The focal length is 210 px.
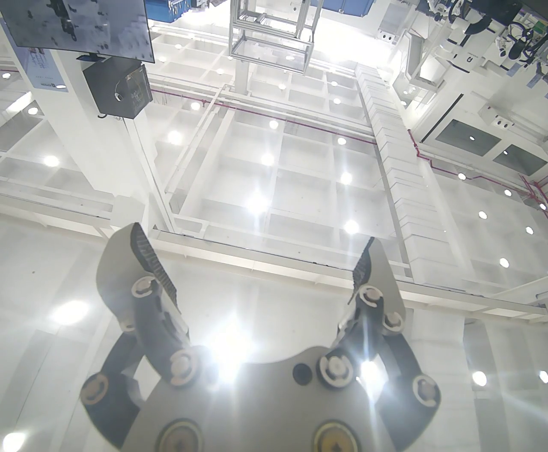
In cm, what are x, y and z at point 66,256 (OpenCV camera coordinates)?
(-259.6, 37.0, 258.5)

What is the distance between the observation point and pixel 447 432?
174.3 cm

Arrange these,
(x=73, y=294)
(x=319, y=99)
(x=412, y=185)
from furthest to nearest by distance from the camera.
(x=319, y=99) → (x=412, y=185) → (x=73, y=294)

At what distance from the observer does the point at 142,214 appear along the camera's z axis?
1913 millimetres

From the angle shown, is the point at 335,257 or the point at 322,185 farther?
the point at 322,185

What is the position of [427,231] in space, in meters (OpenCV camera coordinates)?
(2.382, 0.049, 2.843)

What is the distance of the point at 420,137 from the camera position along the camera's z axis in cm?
468.8

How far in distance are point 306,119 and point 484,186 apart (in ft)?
15.10

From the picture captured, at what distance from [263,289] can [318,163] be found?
2.74 m

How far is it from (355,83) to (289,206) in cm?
514.3

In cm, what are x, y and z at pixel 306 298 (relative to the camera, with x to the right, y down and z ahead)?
(61.7, 95.7, 280.0)

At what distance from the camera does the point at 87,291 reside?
8.032 ft

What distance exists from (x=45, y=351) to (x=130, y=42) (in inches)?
123.86

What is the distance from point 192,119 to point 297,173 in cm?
243.9

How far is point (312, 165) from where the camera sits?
13.243 feet

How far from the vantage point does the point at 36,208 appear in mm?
2232

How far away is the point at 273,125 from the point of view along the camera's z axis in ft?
14.21

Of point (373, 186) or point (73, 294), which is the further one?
point (373, 186)

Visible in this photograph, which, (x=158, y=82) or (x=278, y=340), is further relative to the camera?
(x=158, y=82)

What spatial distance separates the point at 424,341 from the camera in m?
2.22

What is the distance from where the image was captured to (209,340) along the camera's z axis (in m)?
2.38

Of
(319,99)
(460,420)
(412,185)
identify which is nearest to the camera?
(460,420)

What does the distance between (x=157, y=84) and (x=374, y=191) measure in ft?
16.15
